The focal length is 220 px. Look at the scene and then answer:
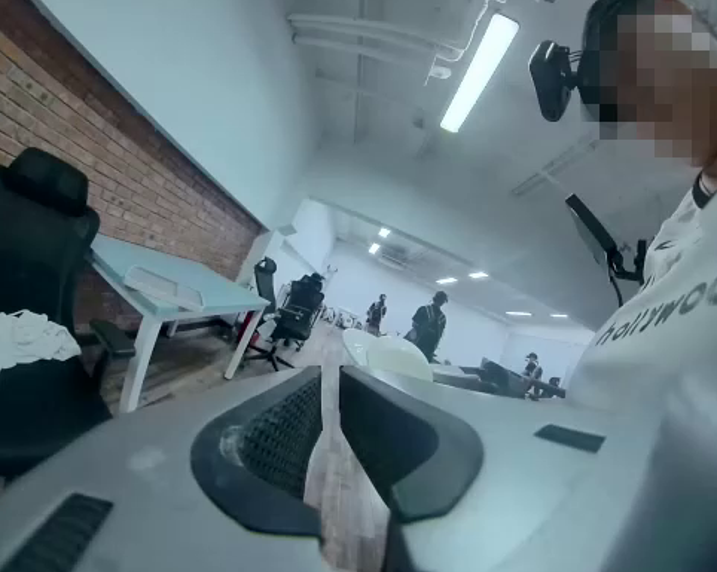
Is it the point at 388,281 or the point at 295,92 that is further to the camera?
the point at 388,281

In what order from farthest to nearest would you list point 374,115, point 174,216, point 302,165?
point 302,165 → point 374,115 → point 174,216

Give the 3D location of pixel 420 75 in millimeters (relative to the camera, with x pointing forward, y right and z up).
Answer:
(1559, 650, 1918)

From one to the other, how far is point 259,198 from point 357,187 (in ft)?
4.413

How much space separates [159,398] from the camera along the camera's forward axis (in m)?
1.004

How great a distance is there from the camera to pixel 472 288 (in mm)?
5811

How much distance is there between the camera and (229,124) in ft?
3.829

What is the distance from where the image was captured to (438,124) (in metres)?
1.842

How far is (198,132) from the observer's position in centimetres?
96.9

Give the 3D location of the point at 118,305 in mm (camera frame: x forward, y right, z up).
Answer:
(1033, -1603, -190)

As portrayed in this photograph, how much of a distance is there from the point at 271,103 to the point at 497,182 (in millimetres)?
3052

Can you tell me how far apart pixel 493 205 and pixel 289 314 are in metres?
3.109

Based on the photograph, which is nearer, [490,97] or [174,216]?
[174,216]

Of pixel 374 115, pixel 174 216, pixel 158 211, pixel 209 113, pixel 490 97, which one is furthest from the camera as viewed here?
pixel 374 115

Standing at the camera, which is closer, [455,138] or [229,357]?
[229,357]

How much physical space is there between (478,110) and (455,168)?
1.083 m

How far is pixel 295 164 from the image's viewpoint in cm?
245.0

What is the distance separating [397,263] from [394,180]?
3415 mm

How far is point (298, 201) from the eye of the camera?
2.737m

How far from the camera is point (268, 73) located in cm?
118.5

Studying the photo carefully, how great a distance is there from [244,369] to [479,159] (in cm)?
371.7

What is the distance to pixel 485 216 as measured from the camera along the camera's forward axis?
2.931 metres

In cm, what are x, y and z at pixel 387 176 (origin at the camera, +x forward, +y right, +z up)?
(286.2, 42.7, 148.9)
